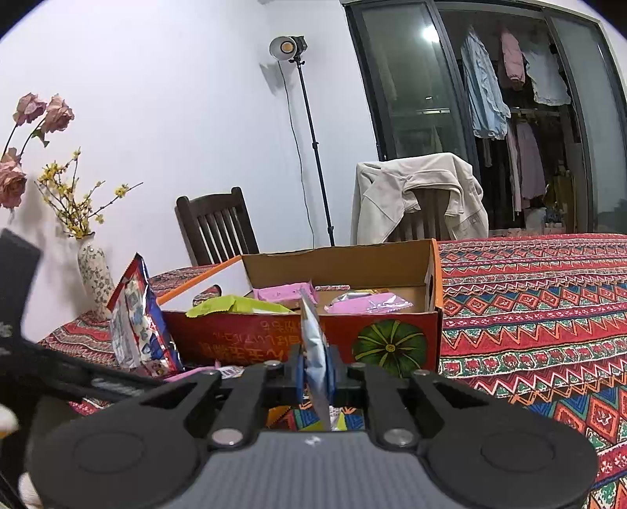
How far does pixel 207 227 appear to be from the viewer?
3.373 ft

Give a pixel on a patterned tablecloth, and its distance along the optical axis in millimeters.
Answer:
(529, 313), 272 millimeters

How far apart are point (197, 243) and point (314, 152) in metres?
1.129

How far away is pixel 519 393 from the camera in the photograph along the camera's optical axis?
17.5 centimetres

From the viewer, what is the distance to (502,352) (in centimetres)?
22.8

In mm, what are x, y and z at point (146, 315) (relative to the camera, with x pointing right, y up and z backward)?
(-183, -36, -280)

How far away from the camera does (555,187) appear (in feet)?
8.467

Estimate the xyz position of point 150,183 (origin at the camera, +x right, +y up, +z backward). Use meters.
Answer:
(-0.535, 0.323, -0.805)

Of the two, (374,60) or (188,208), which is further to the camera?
(374,60)

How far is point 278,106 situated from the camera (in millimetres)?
1639

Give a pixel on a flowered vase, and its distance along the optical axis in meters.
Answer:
(94, 274), 0.496 meters

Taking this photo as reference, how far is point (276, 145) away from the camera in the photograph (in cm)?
158.6

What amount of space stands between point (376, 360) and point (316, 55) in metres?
2.088

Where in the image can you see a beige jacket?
[415,192]

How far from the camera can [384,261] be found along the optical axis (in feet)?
1.382

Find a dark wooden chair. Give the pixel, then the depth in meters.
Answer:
[216, 227], 1.080 meters

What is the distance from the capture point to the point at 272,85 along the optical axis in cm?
159.8

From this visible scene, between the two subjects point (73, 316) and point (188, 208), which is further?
point (188, 208)

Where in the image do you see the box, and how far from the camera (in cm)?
(274,337), 24.8 cm

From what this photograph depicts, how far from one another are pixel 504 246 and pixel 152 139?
1078mm

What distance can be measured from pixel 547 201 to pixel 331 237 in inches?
117.04

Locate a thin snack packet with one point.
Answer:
[312, 333]

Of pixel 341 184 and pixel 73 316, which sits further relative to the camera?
pixel 341 184
